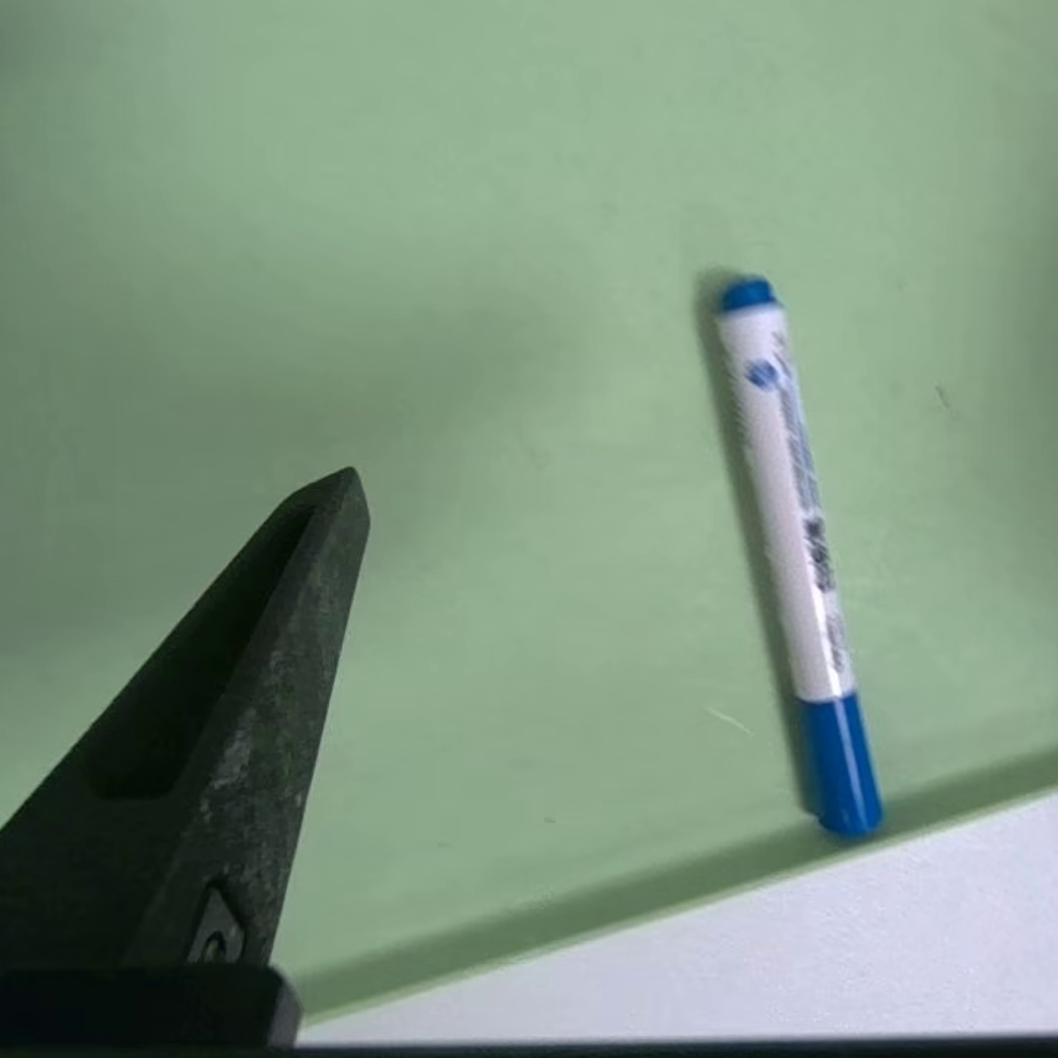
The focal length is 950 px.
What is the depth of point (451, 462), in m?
0.234
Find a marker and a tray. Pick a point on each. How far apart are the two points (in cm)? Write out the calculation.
Marker: at (750, 321), depth ≈ 22.9 cm
Tray: at (162, 254), depth ≈ 21.7 cm
Offset in the image plane ≈ 13.7 cm
Depth offset = 22.9 - 21.7 = 1.2 cm
Distance = √(offset in the image plane² + depth offset²) = √(13.7² + 1.2²) = 13.8 cm
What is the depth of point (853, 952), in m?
0.272
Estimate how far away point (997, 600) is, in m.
0.267
